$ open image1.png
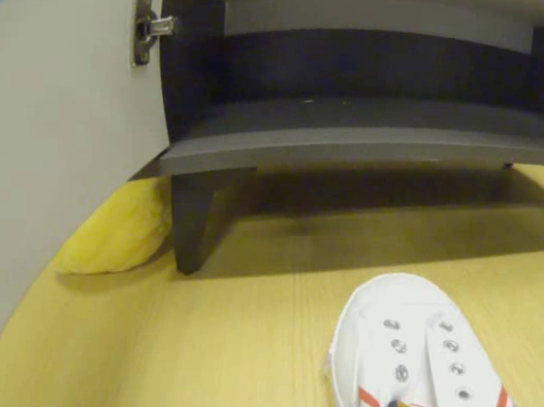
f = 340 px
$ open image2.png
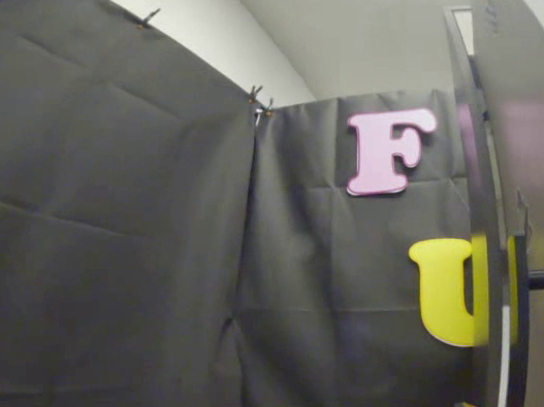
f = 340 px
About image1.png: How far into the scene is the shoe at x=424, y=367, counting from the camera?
around 12.8 cm
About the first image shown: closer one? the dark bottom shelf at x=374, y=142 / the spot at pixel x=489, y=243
the dark bottom shelf at x=374, y=142
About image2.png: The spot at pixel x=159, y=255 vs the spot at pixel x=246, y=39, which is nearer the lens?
the spot at pixel x=159, y=255
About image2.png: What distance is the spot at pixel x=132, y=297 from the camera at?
around 70.8 cm
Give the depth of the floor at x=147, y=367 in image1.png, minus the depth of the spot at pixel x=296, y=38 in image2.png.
-228.1 cm
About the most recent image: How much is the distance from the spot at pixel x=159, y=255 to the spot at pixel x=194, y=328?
around 24.1 cm
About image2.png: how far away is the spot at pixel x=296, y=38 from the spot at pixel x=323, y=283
around 242.4 cm
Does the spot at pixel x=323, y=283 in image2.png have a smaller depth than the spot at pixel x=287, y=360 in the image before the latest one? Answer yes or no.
no
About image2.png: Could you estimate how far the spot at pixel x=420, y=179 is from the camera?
around 93.7 cm
